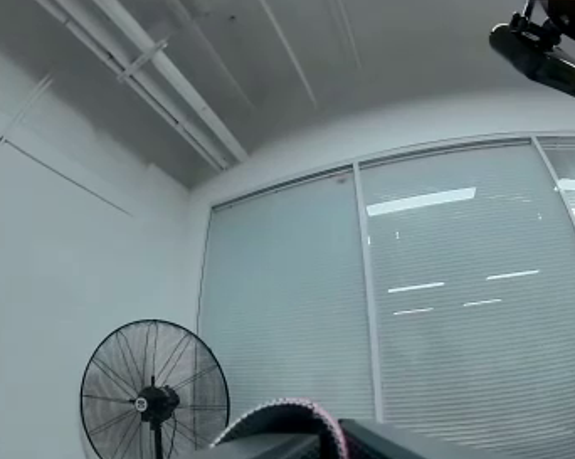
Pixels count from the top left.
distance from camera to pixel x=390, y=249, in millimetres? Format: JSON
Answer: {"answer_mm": 1146}
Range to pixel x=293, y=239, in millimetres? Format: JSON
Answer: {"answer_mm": 1421}
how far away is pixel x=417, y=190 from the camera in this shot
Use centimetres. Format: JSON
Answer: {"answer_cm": 124.0}
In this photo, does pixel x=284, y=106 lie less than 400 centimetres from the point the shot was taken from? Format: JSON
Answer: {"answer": true}
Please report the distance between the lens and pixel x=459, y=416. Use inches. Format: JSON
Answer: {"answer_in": 25.9}
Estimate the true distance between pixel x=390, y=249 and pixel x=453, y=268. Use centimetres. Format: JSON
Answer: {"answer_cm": 30.2}
